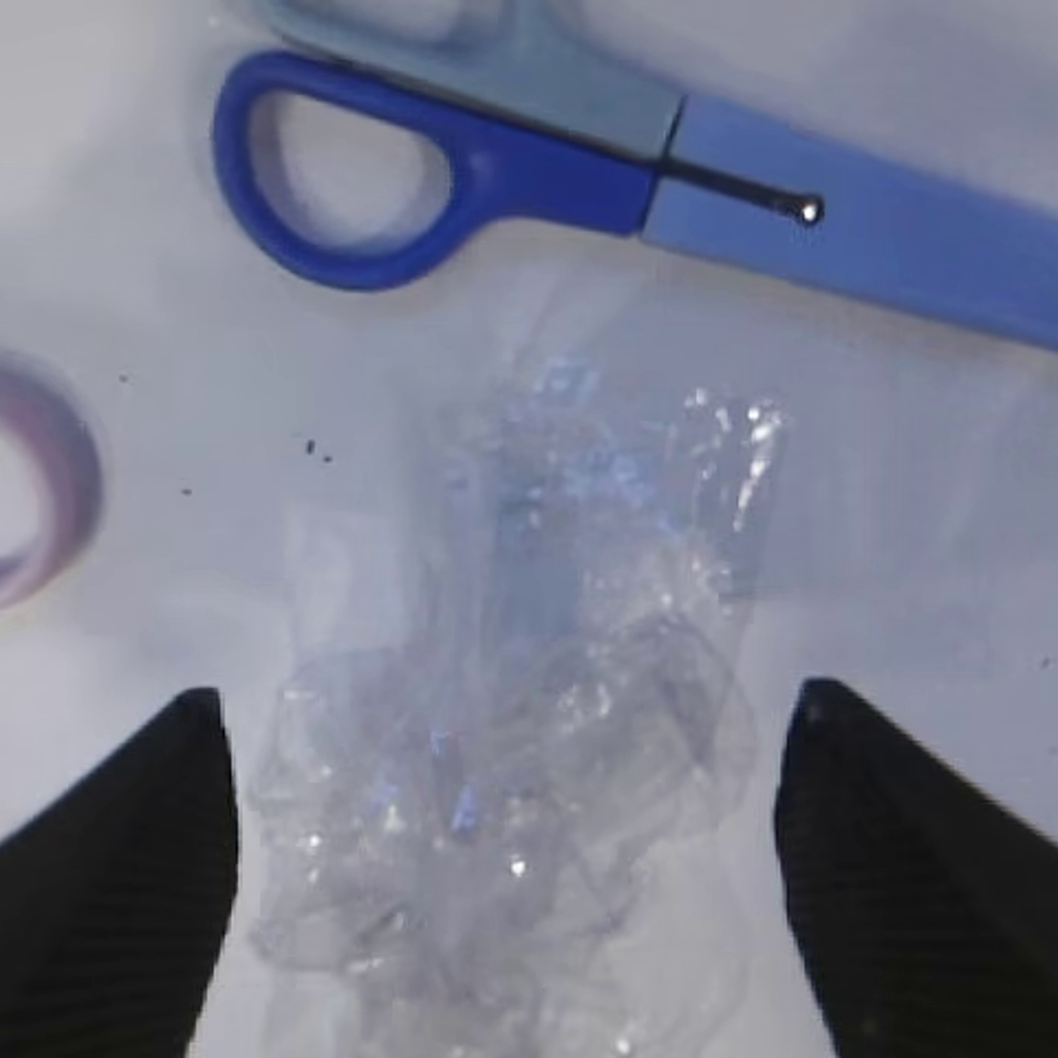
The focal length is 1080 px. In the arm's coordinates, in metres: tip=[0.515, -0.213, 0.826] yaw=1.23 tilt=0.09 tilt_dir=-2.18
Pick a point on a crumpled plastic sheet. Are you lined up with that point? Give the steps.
Crumpled plastic sheet: pixel (508, 706)
Going straight down, the gripper lands at: (517, 570)
Gap right in the picture ≈ -0.002 m
Gap up in the picture ≈ -0.022 m
Picture right, in the arm's axes = (cos(yaw), sin(yaw)) = (cos(1.23), sin(1.23)) = (0.334, 0.942)
Picture up, in the arm's axes = (-sin(yaw), cos(yaw)) = (-0.942, 0.334)
Move = gap right × picture right + gap up × picture up = -0.002 × (0.334, 0.942) + (-0.022) × (-0.942, 0.334) = (0.020, -0.009) m
Target = tip + move = (0.515, -0.213) + (0.020, -0.009) = (0.535, -0.222) m
Length of the move = √(0.020² + (-0.009)²) = 0.022 m
Lined up (within 0.02 m)? 0.022 ≥ 0.02, so no
